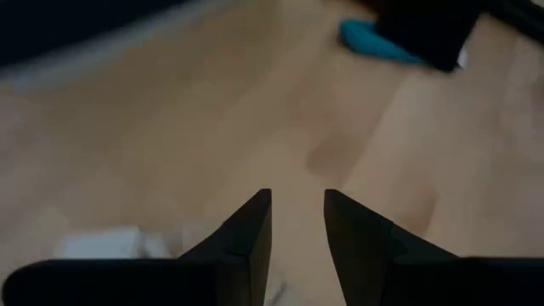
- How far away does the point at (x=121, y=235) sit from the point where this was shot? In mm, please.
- ~194 mm.
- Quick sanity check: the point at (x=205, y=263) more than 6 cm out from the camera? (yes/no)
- No.
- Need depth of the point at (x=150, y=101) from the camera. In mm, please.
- ~252 mm.
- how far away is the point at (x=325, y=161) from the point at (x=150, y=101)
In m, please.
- ~0.173 m.
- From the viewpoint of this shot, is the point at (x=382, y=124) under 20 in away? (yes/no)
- Yes.
